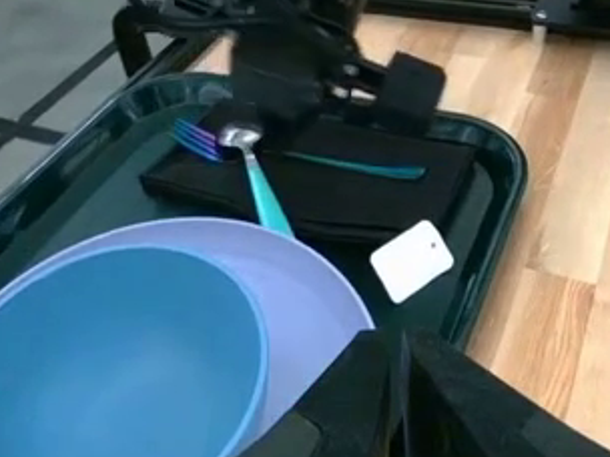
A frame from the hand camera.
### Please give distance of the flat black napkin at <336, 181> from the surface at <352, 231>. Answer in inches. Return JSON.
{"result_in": 2.2}

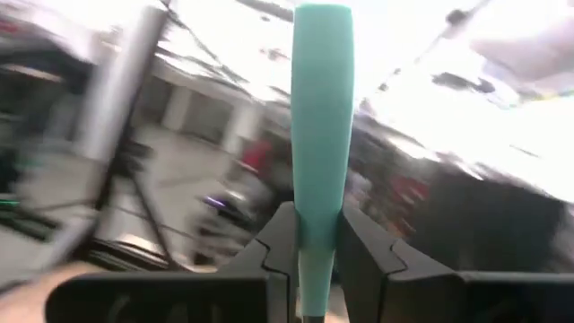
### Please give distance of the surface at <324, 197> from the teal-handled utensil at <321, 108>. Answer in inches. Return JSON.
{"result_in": 1.1}

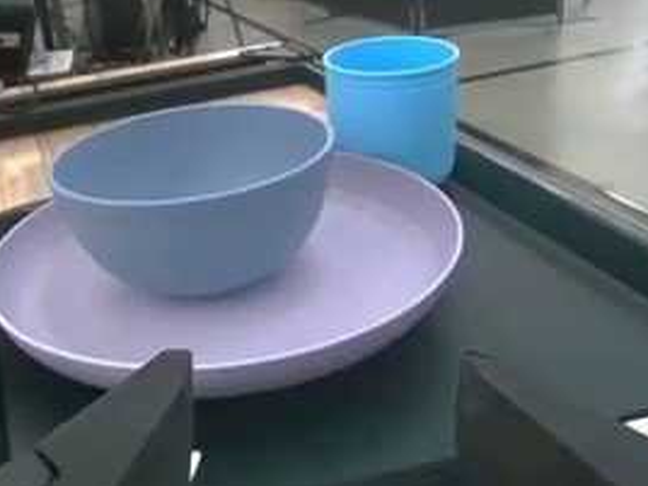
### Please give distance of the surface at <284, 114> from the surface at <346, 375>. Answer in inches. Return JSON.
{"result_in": 6.5}

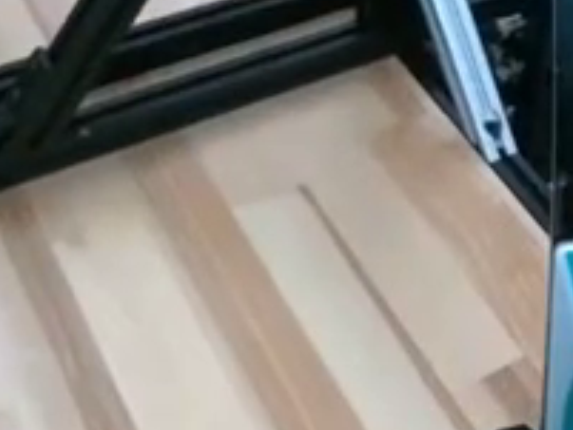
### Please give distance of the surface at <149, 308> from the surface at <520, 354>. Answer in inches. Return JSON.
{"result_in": 7.4}

